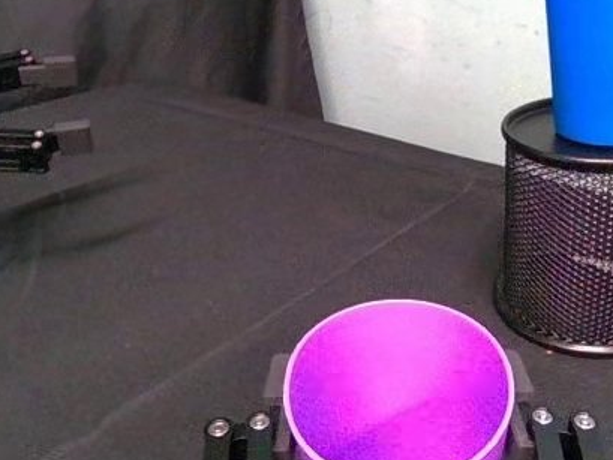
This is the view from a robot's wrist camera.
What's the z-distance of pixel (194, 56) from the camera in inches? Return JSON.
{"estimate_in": 34.5}
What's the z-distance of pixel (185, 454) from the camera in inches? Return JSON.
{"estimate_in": 9.9}
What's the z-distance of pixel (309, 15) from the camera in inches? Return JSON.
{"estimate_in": 38.6}
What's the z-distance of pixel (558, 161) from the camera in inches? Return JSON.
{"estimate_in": 9.1}
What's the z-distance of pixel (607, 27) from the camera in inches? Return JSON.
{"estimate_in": 8.3}
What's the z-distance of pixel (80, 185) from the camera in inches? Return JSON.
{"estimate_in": 20.5}
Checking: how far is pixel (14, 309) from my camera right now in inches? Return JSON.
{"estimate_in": 14.3}
